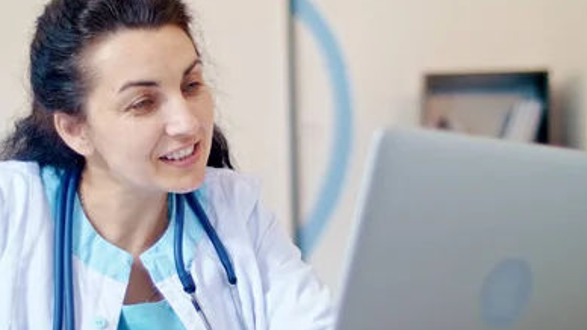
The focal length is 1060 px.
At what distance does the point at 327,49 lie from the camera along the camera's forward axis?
274 centimetres

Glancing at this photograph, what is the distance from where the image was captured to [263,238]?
62.5 inches

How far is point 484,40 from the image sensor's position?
281cm

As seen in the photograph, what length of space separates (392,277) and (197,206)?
0.81 m

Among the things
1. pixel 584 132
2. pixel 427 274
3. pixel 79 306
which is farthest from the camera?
pixel 584 132

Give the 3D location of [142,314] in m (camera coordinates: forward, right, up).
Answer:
(1.45, -0.21, -0.20)

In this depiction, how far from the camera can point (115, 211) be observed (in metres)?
1.54

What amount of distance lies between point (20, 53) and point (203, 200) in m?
1.16

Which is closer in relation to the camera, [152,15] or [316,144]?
[152,15]

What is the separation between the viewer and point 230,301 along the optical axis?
1.52 m

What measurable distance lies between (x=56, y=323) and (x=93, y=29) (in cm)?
42

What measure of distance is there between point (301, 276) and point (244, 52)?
4.11 ft

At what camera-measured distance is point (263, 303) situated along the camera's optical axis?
4.98ft

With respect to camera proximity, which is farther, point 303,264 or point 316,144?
point 316,144

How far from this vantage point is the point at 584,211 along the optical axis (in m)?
0.95

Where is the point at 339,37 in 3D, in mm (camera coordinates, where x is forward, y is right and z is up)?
(2750, 117, 327)

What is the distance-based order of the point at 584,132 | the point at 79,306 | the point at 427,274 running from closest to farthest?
the point at 427,274 → the point at 79,306 → the point at 584,132

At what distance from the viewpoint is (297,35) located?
8.96ft

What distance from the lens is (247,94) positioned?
2.69 metres

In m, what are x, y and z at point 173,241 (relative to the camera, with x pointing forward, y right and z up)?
(1.54, -0.18, -0.11)

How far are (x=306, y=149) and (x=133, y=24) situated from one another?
1250 millimetres

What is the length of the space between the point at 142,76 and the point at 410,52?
4.69 ft

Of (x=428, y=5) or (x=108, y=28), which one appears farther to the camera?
(x=428, y=5)
